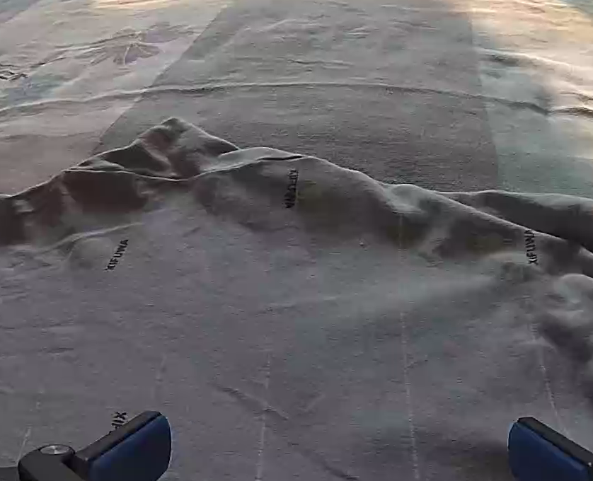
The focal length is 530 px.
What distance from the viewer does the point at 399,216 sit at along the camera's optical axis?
231 mm

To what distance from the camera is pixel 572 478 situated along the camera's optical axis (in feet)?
0.29

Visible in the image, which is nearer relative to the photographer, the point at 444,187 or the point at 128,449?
the point at 128,449

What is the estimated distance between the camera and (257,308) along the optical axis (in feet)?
0.67

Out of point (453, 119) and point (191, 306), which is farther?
point (453, 119)

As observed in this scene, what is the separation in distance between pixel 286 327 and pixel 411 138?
15.0cm

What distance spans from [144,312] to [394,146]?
0.534 feet

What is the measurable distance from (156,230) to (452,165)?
155 mm

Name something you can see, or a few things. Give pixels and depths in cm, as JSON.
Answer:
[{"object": "trousers", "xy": [289, 322], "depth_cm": 19.9}]

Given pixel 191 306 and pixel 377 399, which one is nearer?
pixel 377 399

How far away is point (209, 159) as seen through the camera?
0.27 meters

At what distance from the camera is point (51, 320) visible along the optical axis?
8.18 inches

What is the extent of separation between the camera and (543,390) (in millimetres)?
163

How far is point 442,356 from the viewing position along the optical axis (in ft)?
0.59

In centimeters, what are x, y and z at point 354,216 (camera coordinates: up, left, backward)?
(1.1, -2.6, -23.5)

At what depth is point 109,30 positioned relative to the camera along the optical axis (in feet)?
1.64

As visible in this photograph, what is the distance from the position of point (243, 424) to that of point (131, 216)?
12.6cm

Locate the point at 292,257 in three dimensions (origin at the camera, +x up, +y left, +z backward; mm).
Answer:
(-7, 2, -223)
